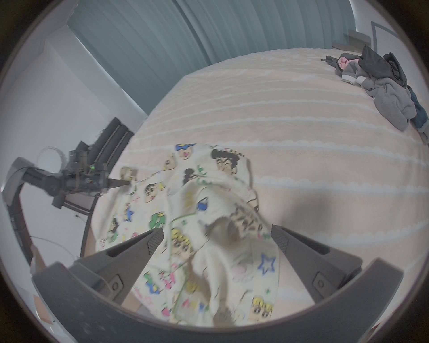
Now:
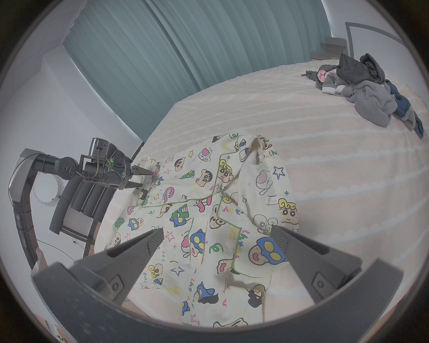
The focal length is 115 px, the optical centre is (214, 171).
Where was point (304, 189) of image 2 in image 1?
[312, 177]
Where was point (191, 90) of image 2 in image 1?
[201, 63]
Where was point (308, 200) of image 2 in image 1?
[315, 189]
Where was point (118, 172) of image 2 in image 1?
moved
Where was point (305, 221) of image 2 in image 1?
[307, 213]
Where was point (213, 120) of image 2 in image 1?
[220, 94]
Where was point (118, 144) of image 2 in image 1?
[123, 118]
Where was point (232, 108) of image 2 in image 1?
[241, 83]
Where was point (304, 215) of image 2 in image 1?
[308, 205]
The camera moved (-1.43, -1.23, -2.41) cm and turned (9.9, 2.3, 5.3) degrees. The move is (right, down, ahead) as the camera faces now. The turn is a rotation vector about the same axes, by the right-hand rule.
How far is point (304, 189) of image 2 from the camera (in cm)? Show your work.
Same point in image 1: (312, 177)
Lens distortion: too large to triangulate
Depth by eye ~ 17.4 cm
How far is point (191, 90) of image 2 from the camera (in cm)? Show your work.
Same point in image 1: (201, 63)
Lens distortion: too large to triangulate
Depth by eye ~ 124.0 cm
